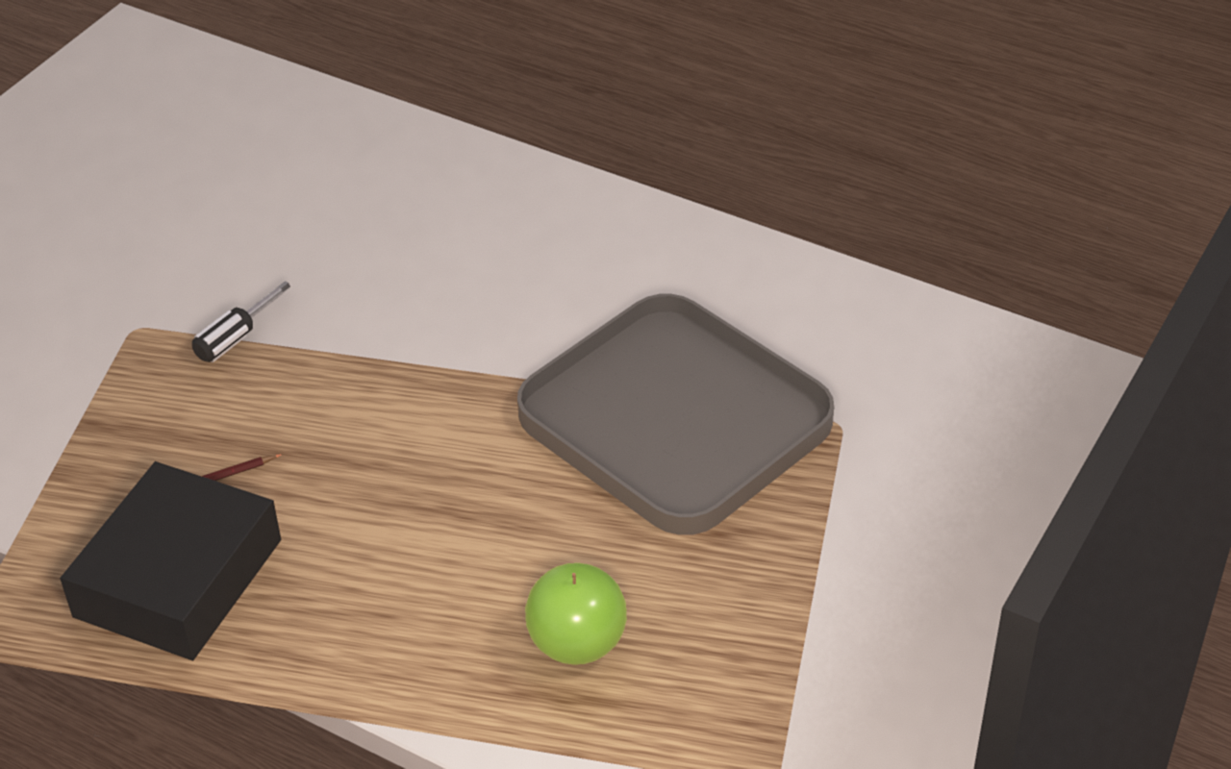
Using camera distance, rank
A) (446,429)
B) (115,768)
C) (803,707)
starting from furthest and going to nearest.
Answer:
1. (115,768)
2. (446,429)
3. (803,707)

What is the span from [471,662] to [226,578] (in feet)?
0.641

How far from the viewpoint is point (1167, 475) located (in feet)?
4.169

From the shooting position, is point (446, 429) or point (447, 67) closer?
point (446, 429)

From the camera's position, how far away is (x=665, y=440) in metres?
1.686

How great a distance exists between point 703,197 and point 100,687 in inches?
43.86

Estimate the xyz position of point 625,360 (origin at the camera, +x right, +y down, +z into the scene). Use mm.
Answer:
(9, -20, 1754)

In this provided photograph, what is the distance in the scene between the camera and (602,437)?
5.544 ft

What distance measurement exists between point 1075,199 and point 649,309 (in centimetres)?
131.5

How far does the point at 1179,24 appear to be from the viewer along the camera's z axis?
3.233m

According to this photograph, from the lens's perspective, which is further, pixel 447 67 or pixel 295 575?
pixel 447 67

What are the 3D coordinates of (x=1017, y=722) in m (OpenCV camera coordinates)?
(0.211, 0.177, 1.084)

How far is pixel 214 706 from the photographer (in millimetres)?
2326

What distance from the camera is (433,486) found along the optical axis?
5.442 feet

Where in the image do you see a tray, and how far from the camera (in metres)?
(675, 412), 1.709 metres

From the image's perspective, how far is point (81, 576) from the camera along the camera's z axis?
5.037 ft

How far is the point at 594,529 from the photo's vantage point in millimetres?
1623

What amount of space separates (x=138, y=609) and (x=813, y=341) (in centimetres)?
61.2
